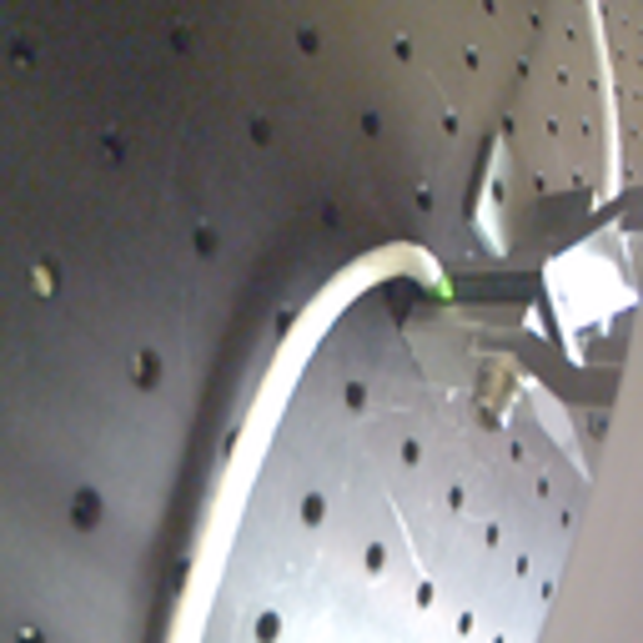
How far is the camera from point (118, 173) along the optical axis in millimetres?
98

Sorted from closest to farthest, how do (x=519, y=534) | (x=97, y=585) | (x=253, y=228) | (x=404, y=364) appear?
(x=97, y=585) → (x=253, y=228) → (x=404, y=364) → (x=519, y=534)

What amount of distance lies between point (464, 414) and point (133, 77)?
0.384ft

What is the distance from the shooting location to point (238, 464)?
10.0 cm

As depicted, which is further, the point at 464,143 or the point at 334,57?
the point at 464,143

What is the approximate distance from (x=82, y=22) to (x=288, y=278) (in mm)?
62

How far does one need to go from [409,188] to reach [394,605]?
88 mm

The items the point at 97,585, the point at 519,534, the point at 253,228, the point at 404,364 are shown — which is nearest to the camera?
the point at 97,585

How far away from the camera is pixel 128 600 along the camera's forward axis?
9.6cm

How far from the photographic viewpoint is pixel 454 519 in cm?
15.4

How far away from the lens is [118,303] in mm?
98

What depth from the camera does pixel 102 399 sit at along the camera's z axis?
0.095 meters

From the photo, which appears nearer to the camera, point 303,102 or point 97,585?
point 97,585

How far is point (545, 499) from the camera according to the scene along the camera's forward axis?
7.33 inches

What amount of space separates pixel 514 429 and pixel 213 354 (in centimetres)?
11.3

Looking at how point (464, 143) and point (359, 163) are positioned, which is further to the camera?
point (464, 143)

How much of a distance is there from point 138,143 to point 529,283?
0.300ft

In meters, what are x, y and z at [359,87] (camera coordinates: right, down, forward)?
(0.011, -0.046, 0.135)

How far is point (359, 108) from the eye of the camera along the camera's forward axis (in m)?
0.135

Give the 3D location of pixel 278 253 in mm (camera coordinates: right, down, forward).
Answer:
(-9, -11, 119)

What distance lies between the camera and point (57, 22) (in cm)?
9.0

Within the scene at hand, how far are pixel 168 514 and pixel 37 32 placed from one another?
0.077 metres

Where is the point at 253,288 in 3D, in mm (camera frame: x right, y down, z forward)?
(-14, -5, 115)
